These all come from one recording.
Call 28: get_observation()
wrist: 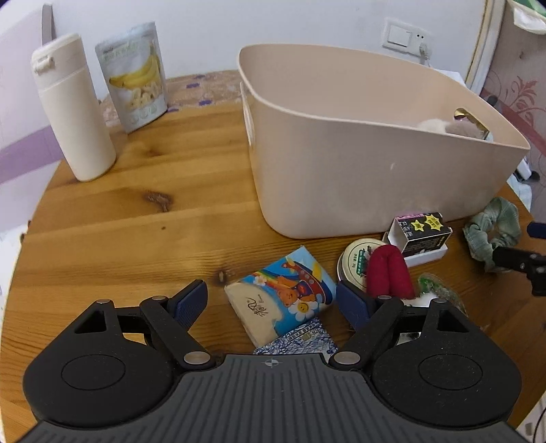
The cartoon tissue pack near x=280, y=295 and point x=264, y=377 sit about 10 cm from each other.
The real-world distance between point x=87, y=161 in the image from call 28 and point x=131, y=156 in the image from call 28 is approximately 6 cm.
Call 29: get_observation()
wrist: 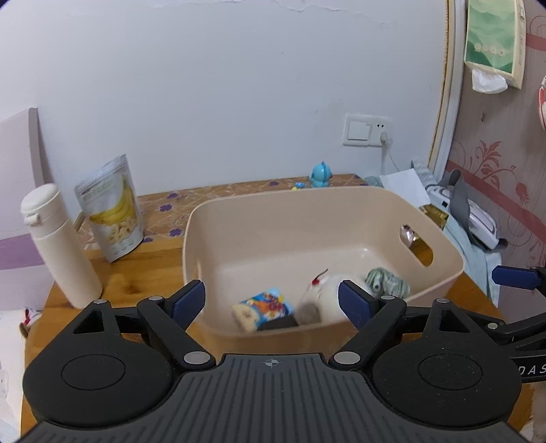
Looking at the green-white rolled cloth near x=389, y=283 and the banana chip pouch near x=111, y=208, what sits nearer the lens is the green-white rolled cloth.
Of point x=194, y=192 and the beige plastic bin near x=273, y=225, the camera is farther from point x=194, y=192.
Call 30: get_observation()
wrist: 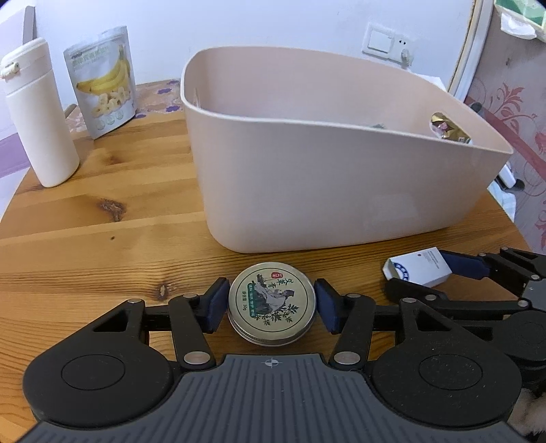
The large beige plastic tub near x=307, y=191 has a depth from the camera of 13 cm.
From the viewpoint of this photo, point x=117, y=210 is 21 cm away.
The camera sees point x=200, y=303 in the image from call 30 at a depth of 11 cm.
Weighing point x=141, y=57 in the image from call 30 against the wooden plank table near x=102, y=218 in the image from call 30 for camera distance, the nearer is the wooden plank table near x=102, y=218 in the image from call 30.
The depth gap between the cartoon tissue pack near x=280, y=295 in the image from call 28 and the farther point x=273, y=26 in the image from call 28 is 27 cm.
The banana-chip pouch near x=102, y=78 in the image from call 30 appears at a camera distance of 25 cm.
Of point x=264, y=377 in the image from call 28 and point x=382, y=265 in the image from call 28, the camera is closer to point x=264, y=377 in the image from call 28.
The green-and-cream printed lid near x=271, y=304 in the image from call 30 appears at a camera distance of 13 cm.
